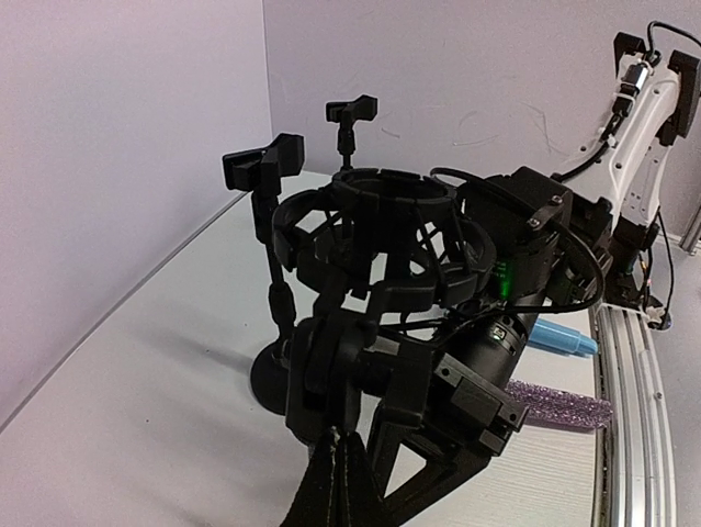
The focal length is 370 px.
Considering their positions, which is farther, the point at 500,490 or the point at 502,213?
the point at 500,490

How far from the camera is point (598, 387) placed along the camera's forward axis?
0.407 metres

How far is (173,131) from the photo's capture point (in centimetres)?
58.4

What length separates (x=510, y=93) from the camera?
0.646 meters

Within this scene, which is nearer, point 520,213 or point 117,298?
point 520,213

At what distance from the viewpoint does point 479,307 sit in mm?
221

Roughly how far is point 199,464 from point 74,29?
22.48 inches

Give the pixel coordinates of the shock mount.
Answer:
(383, 235)

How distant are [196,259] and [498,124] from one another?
2.108 feet

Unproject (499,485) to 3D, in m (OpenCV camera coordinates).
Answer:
(0.158, 0.234, 0.325)

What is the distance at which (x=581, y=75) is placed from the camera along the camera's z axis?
0.566 metres

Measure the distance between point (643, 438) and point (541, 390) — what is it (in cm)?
16.8

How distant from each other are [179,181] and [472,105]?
596 mm

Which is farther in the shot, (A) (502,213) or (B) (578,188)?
(B) (578,188)

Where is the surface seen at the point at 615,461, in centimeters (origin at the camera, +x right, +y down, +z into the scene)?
(31.2, 23.2, 31.9)

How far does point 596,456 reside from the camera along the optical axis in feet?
1.101

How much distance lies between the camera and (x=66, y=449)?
32.6 cm

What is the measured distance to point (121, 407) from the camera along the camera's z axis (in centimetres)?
38.4
